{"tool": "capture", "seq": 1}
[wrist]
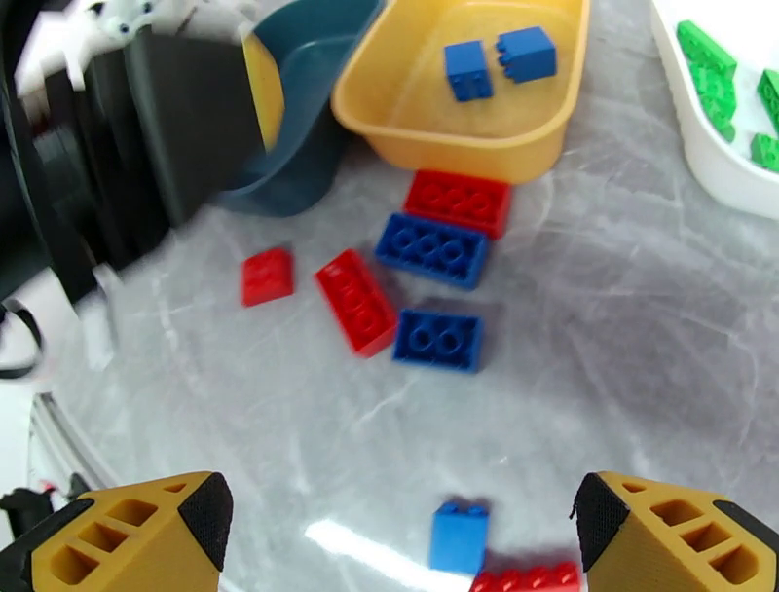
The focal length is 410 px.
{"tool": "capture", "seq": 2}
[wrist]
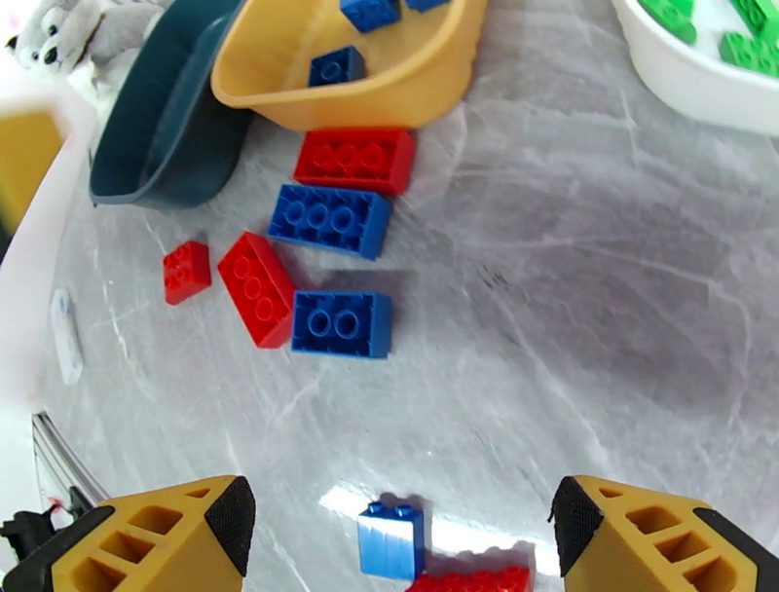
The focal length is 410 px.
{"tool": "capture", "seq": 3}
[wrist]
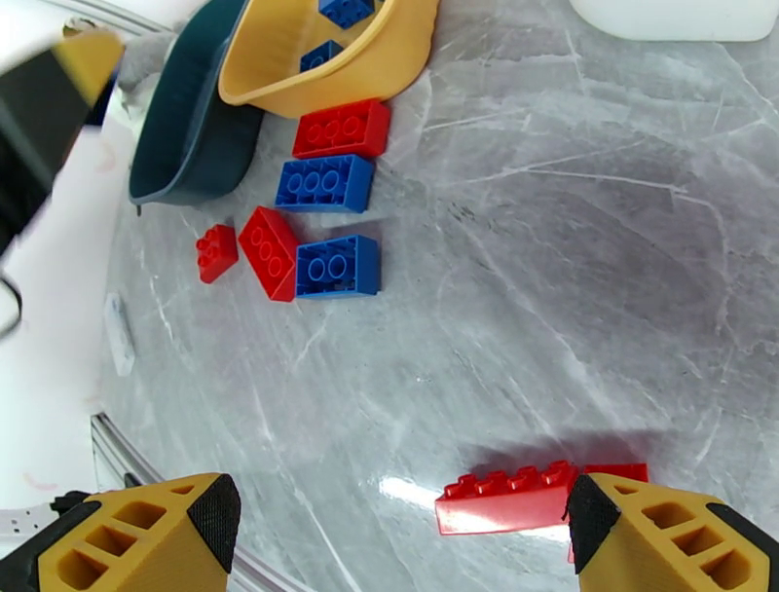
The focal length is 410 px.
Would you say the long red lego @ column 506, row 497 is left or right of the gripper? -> Right.
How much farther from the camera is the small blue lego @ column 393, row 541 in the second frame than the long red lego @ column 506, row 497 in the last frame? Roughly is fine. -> 1 inch.
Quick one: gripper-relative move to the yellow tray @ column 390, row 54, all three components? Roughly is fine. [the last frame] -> 0 inches left, 4 inches up, 7 inches forward.
